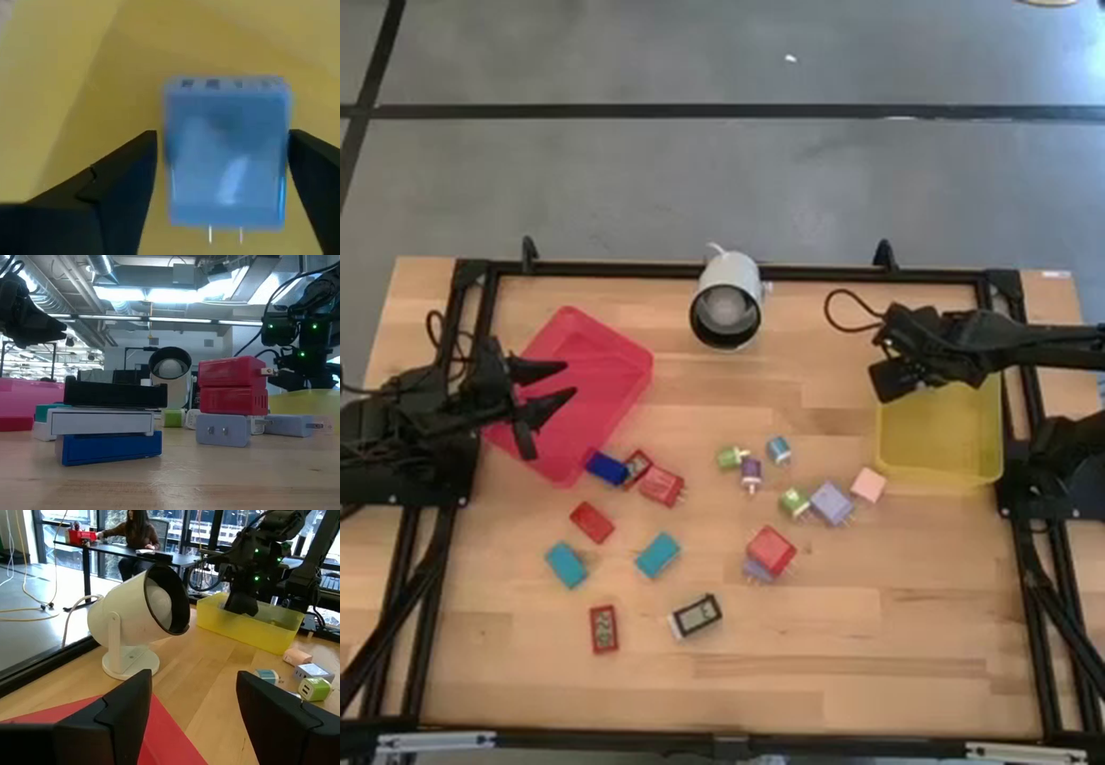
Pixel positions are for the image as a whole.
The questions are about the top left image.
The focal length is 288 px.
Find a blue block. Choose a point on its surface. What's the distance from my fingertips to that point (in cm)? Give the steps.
Where the fingertips would meet: at (227, 144), depth: about 10.9 cm
Blue block: at (224, 151), depth: about 9.4 cm
Ahead = object depth - fingertip depth = 9.4 - 10.9 = -1.5 cm
Right of the fingertips: about -0.2 cm
Down from the fingertips: about 0.0 cm
Total distance = sqrt(ahead^2 + right^2 + down^2) = sqrt((-1.5)^2 + (-0.2)^2 + 0.0^2) = 1.5 cm
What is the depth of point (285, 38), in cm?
14.9
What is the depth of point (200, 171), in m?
0.095
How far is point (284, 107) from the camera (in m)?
0.091
